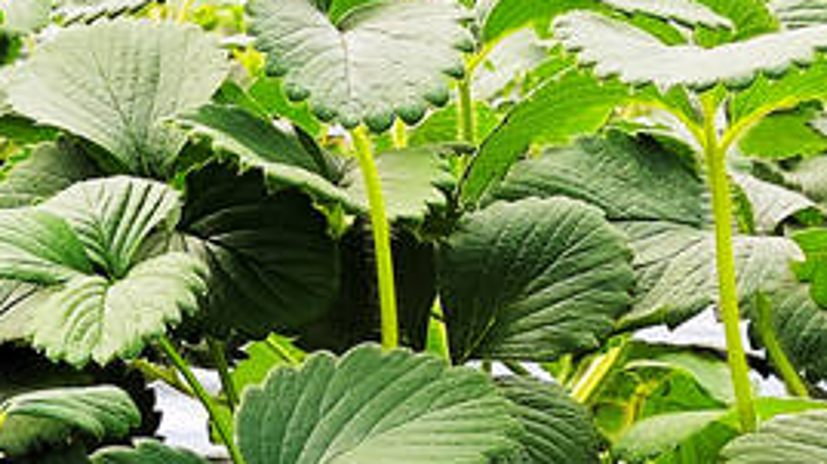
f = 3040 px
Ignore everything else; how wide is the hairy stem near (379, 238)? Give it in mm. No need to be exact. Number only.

4

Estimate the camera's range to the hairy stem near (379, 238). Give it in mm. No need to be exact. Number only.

629

